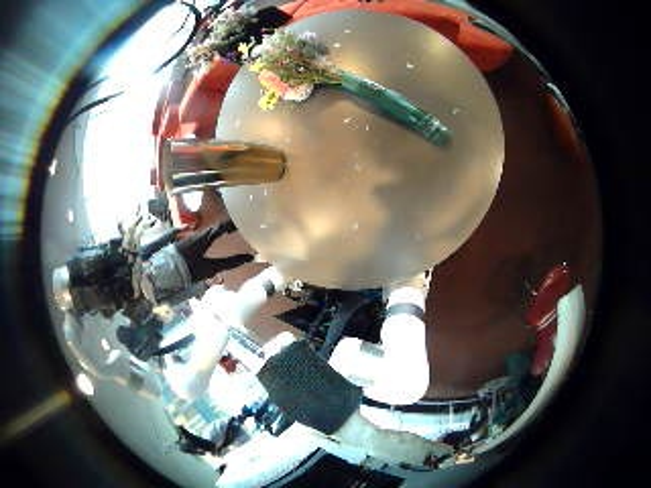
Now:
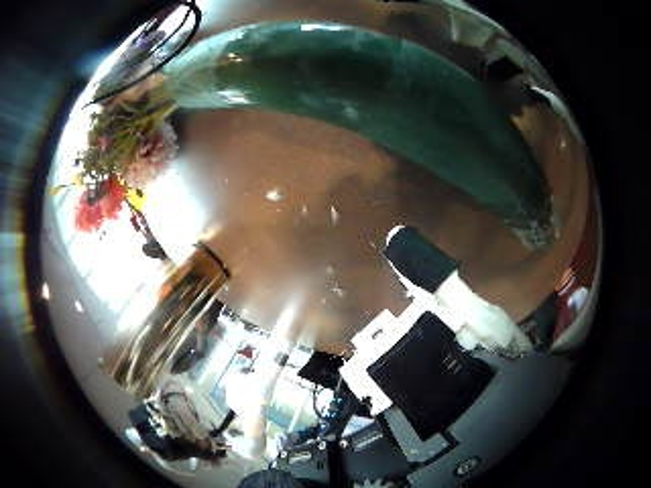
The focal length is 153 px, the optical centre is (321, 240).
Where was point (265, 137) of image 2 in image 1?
[352, 104]
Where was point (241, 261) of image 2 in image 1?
[306, 156]
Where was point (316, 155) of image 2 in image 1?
[365, 112]
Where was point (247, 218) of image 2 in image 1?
[329, 129]
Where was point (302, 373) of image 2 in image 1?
[279, 316]
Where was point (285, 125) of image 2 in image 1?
[360, 103]
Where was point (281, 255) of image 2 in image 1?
[337, 147]
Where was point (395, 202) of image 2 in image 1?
[385, 126]
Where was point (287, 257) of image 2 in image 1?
[340, 148]
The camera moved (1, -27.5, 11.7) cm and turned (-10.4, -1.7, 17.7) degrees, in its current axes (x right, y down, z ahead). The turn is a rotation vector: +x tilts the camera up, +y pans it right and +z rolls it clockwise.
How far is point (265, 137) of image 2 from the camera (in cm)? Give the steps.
Match in image 1: (352, 104)
Lens distortion: too large to triangulate
Depth by eye ~ 8.1 cm
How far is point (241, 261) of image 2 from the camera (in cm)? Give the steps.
Match in image 1: (306, 156)
Lens distortion: too large to triangulate
Depth by eye ~ 19.1 cm
